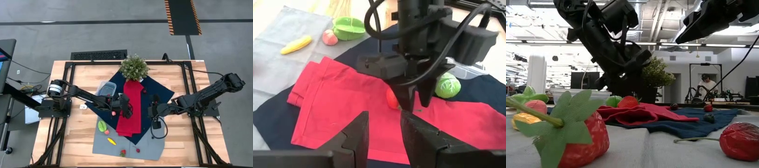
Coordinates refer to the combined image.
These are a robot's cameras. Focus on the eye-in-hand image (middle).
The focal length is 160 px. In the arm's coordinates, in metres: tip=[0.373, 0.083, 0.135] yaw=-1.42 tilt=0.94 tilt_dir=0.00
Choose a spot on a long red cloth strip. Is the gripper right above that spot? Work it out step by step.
Long red cloth strip: pixel (345, 112)
Where the gripper would land: (357, 154)
Gap right in the image ≈ -0.023 m
Gap up in the image ≈ 0.061 m
Image right, in the arm's axes = (cos(yaw), sin(yaw)) = (cos(-1.42), sin(-1.42)) = (0.150, -0.989)
Image up, in the arm's axes = (-sin(yaw), cos(yaw)) = (0.989, 0.150)
Move = gap right × image right + gap up × image up = -0.023 × (0.150, -0.989) + 0.061 × (0.989, 0.150) = (0.057, 0.032) m
New position = tip + move = (0.373, 0.083) + (0.057, 0.032) = (0.430, 0.115) m
Distance to move = √(0.057² + 0.032²) = 0.065 m
Lined up (within 0.02 m)? 0.065 ≥ 0.02, so no
